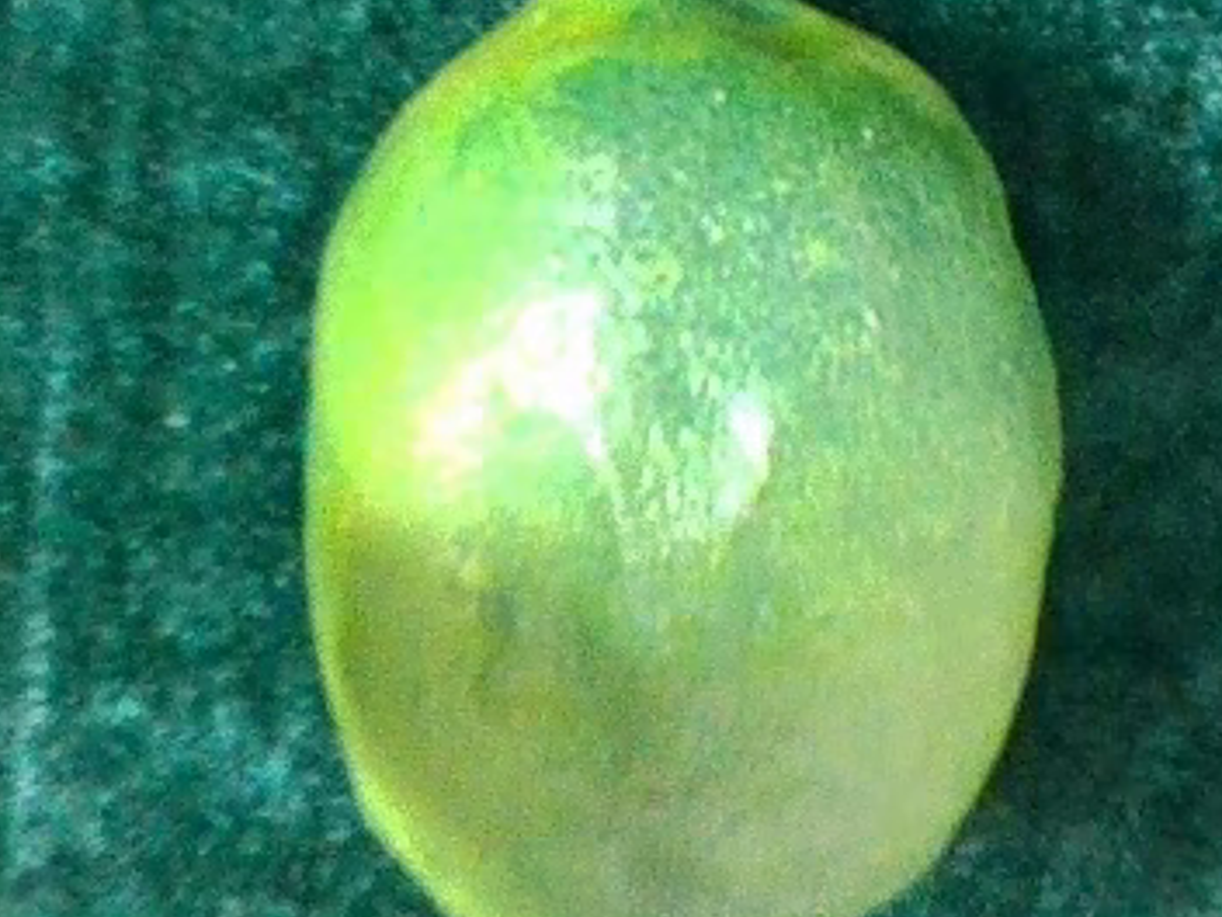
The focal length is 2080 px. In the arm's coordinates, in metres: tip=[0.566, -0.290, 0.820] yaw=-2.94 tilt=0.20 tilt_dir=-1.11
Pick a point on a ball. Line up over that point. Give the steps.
Ball: pixel (682, 467)
Going straight down, the gripper lands at: (671, 596)
Gap right in the picture ≈ 0.001 m
Gap up in the picture ≈ 0.009 m
Picture right, in the arm's axes = (cos(yaw), sin(yaw)) = (cos(-2.94), sin(-2.94)) = (-0.980, -0.200)
Picture up, in the arm's axes = (-sin(yaw), cos(yaw)) = (0.200, -0.980)
Move = gap right · picture right + gap up · picture up = 0.001 · (-0.980, -0.200) + 0.009 · (0.200, -0.980) = (0.001, -0.009) m
Target = tip + move = (0.566, -0.290) + (0.001, -0.009) = (0.567, -0.299) m
Length of the move = √(0.001² + (-0.009)²) = 0.009 m
Already lined up (within 0.02 m)? 0.009 < 0.02, so yes
